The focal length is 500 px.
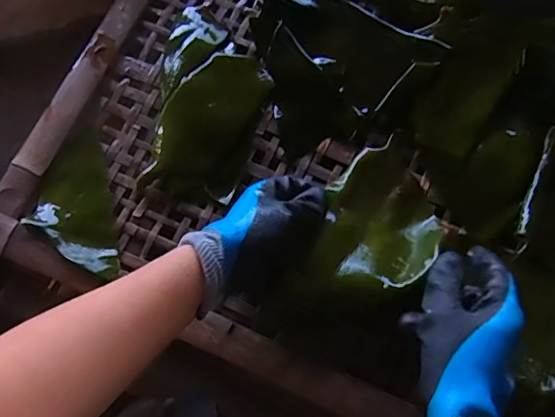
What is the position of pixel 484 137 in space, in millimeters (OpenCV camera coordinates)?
(219, -74, 528)

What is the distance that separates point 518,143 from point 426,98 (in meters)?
0.11

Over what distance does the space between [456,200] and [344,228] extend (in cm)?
13.0

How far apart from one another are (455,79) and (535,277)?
217mm

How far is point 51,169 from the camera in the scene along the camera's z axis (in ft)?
1.72

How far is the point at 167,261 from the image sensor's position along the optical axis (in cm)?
38.0

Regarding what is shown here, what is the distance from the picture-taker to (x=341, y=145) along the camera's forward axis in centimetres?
52.6

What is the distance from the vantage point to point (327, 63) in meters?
0.54

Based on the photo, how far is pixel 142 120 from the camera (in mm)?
538

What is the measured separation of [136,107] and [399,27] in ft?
0.99

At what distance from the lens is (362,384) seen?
0.47 metres

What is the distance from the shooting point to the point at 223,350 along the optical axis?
47.2 centimetres

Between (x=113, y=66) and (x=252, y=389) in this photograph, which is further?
(x=113, y=66)

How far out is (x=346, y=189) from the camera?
497 millimetres

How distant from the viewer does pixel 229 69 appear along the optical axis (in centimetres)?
52.9

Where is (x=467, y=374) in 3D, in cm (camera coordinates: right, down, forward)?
(13.1, 11.5, 34.5)

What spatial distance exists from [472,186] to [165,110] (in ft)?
1.08

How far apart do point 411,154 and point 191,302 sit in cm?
28.3

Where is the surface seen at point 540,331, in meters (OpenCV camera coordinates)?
(0.246, 0.115, 0.469)
